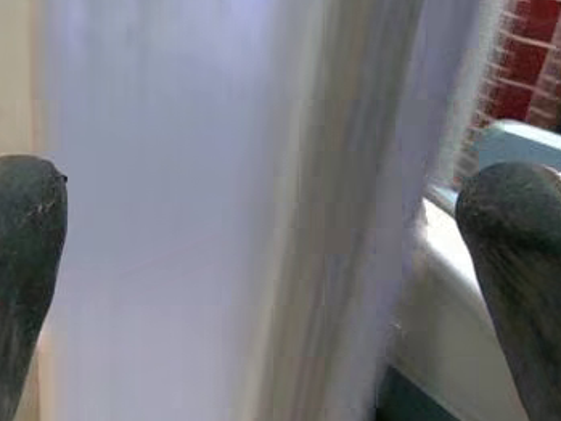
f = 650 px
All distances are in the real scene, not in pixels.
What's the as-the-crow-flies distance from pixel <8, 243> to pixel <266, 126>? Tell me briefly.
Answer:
distance from pixel <8, 243> to pixel <266, 126> is roughly 121 mm
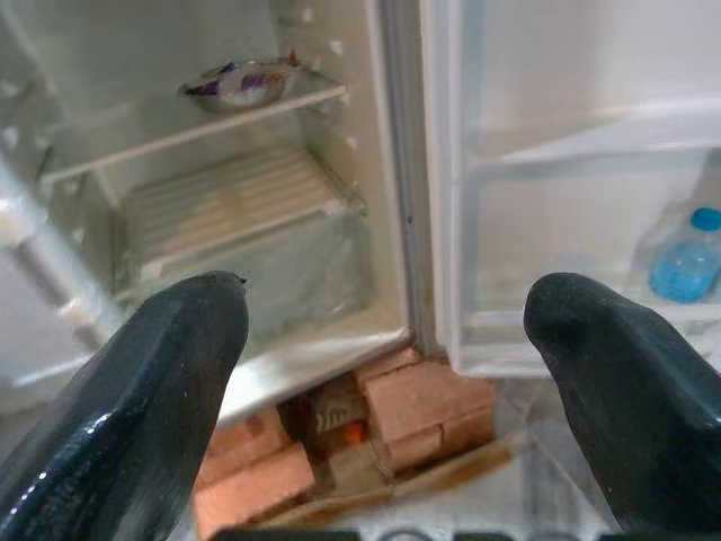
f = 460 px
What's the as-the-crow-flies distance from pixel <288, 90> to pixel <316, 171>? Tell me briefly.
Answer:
distance from pixel <288, 90> to pixel <316, 171> is roughly 186 mm
